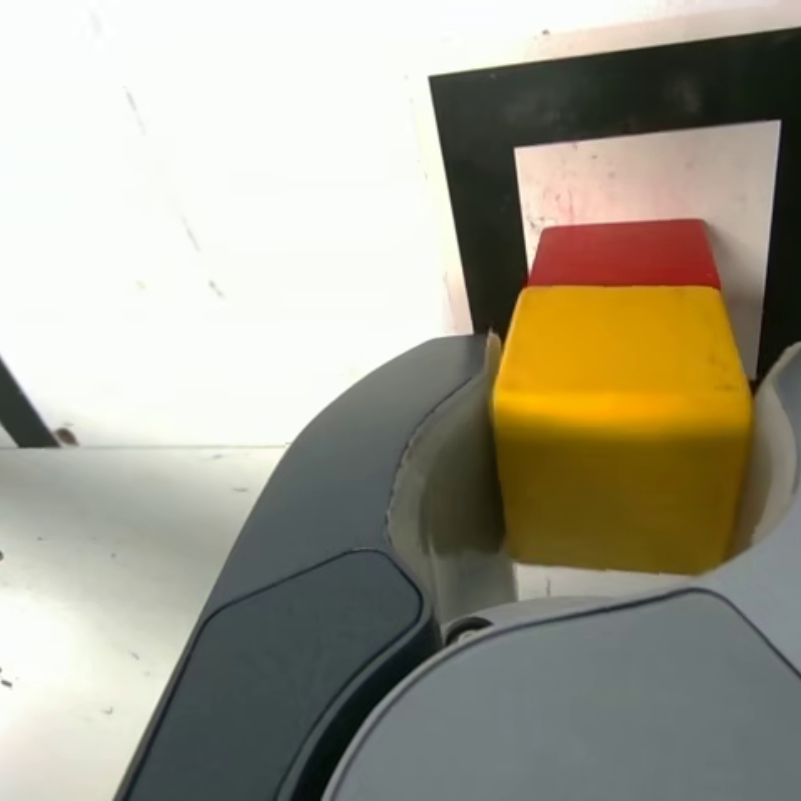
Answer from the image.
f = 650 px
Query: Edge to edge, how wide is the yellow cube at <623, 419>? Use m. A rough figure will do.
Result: Just about 0.04 meters.
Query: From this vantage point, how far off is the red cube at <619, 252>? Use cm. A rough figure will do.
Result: I'd say 15 centimeters.
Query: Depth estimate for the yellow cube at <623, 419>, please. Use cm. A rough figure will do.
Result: Depth: 10 centimeters.
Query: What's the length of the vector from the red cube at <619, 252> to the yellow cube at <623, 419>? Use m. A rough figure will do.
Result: Roughly 0.06 meters in a straight line.
